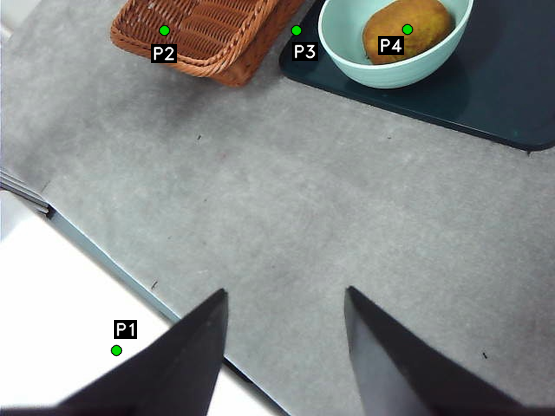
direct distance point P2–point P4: 30.7 cm
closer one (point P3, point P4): point P4
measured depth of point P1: 34.9 cm
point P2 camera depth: 48.0 cm
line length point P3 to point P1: 36.4 cm
